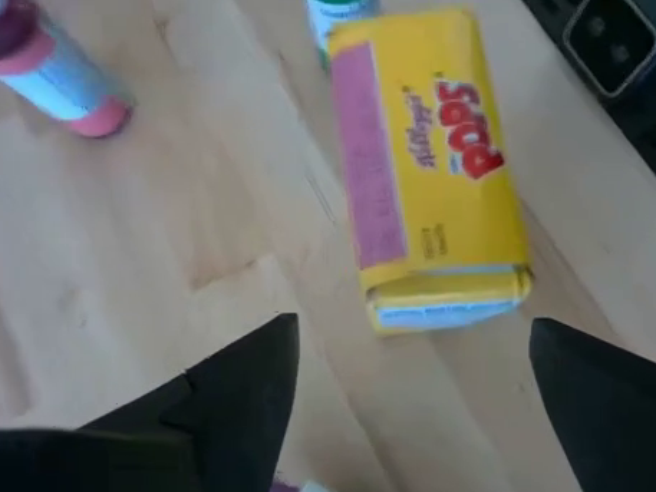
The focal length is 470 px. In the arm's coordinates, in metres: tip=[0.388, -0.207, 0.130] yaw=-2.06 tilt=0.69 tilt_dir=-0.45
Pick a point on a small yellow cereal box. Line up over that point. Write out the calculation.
Small yellow cereal box: at (438, 235)
Spot straight below the gripper: (406, 377)
Error right in the image ≈ 0.004 m
Error up in the image ≈ 0.019 m
Image right, in the arm's axes = (cos(yaw), sin(yaw)) = (cos(-2.06), sin(-2.06)) = (-0.470, -0.883)
Image up, in the arm's axes = (-sin(yaw), cos(yaw)) = (0.883, -0.470)
Move = error right × image right + error up × image up = 0.004 × (-0.470, -0.883) + 0.019 × (0.883, -0.470) = (0.015, -0.012) m
Target = tip + move = (0.388, -0.207) + (0.015, -0.012) = (0.403, -0.219) m
Distance to move = √(0.015² + (-0.012)²) = 0.019 m
Lined up already (within 0.02 m)? 0.019 < 0.02, so yes
